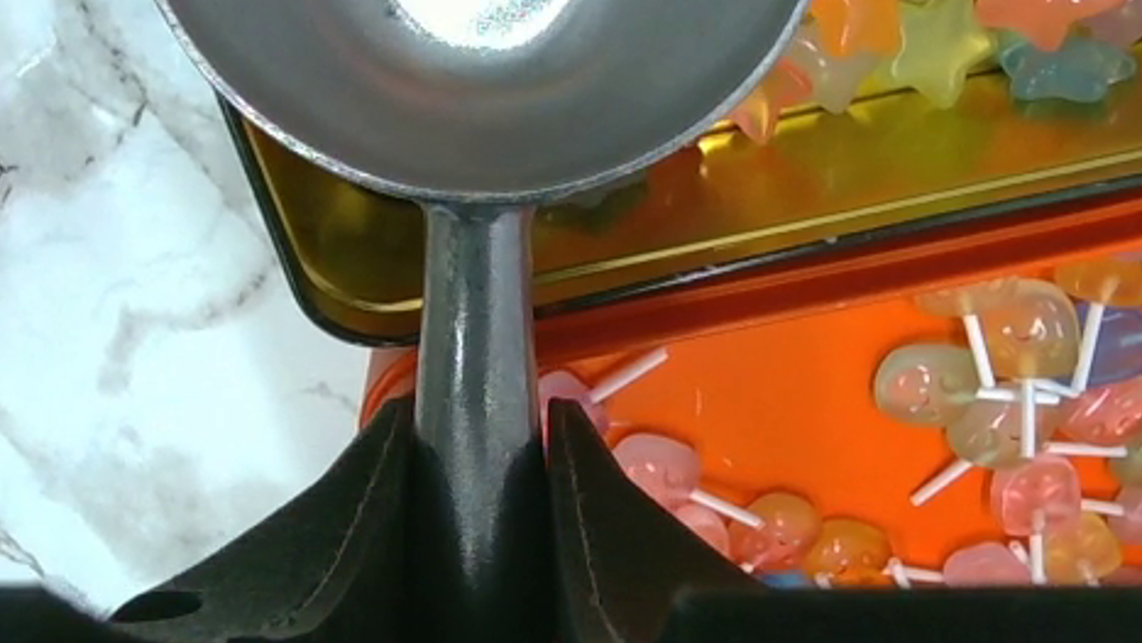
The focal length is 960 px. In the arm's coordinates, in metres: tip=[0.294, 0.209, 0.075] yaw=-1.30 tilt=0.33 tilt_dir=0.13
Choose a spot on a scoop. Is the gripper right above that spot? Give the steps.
Scoop: pixel (482, 23)
Going straight down, the gripper lands at: (486, 423)
Gap right in the picture ≈ 0.002 m
Gap up in the picture ≈ 0.056 m
Picture right, in the arm's axes = (cos(yaw), sin(yaw)) = (cos(-1.30), sin(-1.30)) = (0.267, -0.964)
Picture up, in the arm's axes = (-sin(yaw), cos(yaw)) = (0.964, 0.267)
Move = gap right × picture right + gap up × picture up = 0.002 × (0.267, -0.964) + 0.056 × (0.964, 0.267) = (0.055, 0.013) m
Goal = tip + move = (0.294, 0.209) + (0.055, 0.013) = (0.349, 0.222) m
Length of the move = √(0.055² + 0.013²) = 0.057 m
Lined up (within 0.02 m)? 0.057 ≥ 0.02, so no
